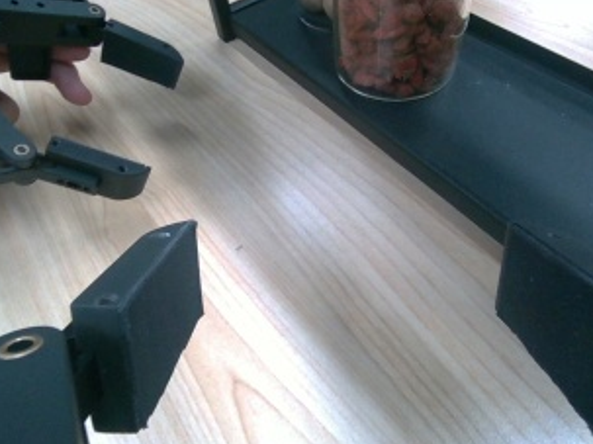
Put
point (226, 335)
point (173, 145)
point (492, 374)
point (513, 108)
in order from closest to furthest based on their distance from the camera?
point (492, 374) → point (226, 335) → point (513, 108) → point (173, 145)

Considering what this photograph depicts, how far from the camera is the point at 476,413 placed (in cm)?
14.5

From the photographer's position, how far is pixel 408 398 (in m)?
0.151

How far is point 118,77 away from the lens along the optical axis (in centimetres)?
28.6

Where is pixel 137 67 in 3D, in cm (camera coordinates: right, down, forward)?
(-8.4, -8.2, 22.9)

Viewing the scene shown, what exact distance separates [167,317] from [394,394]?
0.338 feet

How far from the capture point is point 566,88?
0.205m

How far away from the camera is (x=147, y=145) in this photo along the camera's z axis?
24.5 cm

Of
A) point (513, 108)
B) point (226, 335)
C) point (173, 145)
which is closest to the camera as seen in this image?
point (226, 335)

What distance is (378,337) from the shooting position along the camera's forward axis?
0.165 meters

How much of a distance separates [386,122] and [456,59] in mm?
51

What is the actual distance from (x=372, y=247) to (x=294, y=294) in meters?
0.040

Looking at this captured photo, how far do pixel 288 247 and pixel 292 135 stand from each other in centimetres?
7.1

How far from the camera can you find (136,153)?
243 mm

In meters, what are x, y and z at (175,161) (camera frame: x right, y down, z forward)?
(-0.066, -0.033, 0.235)

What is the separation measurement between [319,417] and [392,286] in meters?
0.059

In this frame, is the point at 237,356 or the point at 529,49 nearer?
the point at 237,356

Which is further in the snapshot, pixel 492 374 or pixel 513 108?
pixel 513 108

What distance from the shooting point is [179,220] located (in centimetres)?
21.1

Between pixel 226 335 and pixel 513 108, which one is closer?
pixel 226 335

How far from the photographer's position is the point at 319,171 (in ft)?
0.711

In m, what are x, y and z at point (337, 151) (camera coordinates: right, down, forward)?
(0.022, -0.037, 0.223)

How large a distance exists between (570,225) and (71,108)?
283 millimetres
